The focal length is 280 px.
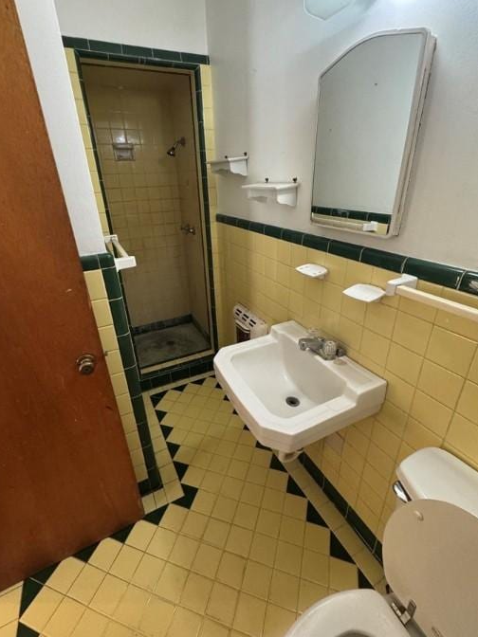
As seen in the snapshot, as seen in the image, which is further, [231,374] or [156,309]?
[156,309]

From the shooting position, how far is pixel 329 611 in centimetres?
81

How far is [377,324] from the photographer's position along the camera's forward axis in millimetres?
937

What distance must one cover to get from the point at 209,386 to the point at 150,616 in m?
1.23

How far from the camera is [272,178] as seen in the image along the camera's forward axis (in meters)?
1.31

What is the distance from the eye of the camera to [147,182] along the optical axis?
2.47 meters

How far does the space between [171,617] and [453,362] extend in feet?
4.22

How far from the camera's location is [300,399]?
4.03ft

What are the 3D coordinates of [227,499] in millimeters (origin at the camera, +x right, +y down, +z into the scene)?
(-61, 872, 1438)

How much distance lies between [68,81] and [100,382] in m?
0.90

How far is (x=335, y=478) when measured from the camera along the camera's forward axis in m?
1.36

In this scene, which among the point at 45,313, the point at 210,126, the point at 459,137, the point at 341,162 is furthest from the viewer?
the point at 210,126

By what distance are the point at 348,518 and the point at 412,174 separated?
1.39 m

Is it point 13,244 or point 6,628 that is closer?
point 13,244

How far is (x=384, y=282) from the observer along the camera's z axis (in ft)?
2.88

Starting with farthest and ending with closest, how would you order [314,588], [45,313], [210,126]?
[210,126] > [314,588] > [45,313]

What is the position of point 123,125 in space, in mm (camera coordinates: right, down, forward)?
(-952, -1594, 2239)

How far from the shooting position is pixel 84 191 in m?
0.86

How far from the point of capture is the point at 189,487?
4.88 ft

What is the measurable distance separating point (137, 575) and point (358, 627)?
2.77 feet

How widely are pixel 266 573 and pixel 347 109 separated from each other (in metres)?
1.71

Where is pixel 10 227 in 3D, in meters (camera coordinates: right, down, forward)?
(-0.56, -0.23, 0.68)

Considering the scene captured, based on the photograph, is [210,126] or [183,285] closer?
[210,126]
